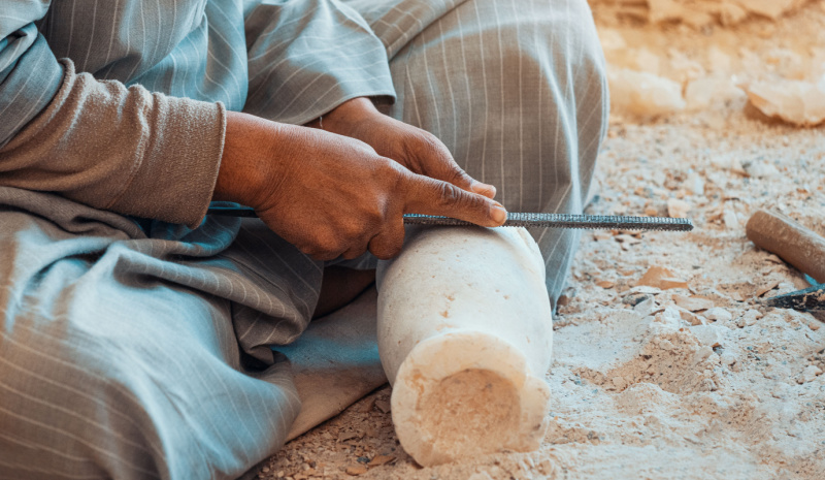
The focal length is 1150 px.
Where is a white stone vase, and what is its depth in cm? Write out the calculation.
Pixel: (466, 341)
Opposite edges: (462, 227), (468, 454)
Span in pixels = sqrt((468 - 462)^2 + (454 - 227)^2) = 227 px
Actual span: about 16.5 cm
Distance from the camera = focal length * actual span / span in pixels = 1150 * 16.5 / 227 = 83.6 cm
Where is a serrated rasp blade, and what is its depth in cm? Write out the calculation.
Pixel: (524, 219)
Opposite edges: (210, 211), (689, 223)
Span in pixels = sqrt((689 - 210)^2 + (223 - 211)^2) = 479 px
Actual span: about 39.4 cm
Distance from the camera = focal length * actual span / span in pixels = 1150 * 39.4 / 479 = 94.6 cm
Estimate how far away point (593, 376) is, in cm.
96.3
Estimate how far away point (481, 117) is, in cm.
109.0
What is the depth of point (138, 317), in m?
0.797
